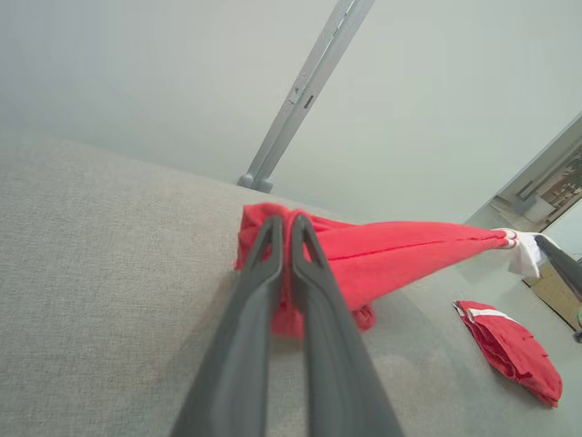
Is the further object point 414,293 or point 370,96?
point 370,96

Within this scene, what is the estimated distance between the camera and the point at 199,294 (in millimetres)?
290

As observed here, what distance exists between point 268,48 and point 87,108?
0.392 meters

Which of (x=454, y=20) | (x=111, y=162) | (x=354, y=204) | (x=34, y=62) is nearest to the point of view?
(x=111, y=162)

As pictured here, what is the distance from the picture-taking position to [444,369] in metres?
0.409

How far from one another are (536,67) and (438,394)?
970mm

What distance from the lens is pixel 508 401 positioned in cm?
45.0

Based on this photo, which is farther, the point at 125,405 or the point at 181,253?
the point at 181,253

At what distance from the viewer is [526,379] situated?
1.451 feet

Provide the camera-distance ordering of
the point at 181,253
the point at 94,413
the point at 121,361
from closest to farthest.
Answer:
the point at 94,413 < the point at 121,361 < the point at 181,253

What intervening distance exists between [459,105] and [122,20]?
0.880m

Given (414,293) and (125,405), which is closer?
(125,405)

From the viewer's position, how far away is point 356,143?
85.2 centimetres

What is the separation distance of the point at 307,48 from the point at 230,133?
25.7cm

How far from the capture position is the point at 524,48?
2.591 feet

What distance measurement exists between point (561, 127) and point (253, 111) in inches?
43.58

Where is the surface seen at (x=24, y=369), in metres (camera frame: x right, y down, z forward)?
(-0.175, 0.100, 0.182)

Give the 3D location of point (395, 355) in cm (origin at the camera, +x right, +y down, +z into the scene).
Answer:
(13.0, 17.0, 37.5)

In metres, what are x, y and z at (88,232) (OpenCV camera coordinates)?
(-0.196, 0.014, 0.275)

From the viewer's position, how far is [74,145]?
0.368m

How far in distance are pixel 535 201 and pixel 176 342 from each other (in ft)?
17.640

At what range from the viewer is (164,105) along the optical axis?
0.615 m

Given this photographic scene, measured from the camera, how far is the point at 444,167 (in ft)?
3.377
